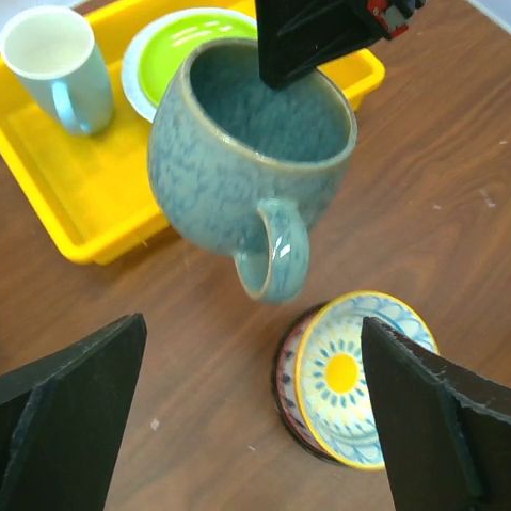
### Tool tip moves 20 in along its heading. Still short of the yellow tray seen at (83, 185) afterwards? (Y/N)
N

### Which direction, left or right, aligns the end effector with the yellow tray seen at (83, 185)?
Left!

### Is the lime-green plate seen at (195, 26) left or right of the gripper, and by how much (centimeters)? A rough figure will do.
I'd say 8 cm to the left.

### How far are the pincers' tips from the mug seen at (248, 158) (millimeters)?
approx 71 mm

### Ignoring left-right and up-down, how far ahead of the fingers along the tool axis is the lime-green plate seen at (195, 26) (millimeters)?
432 mm from the fingertips.

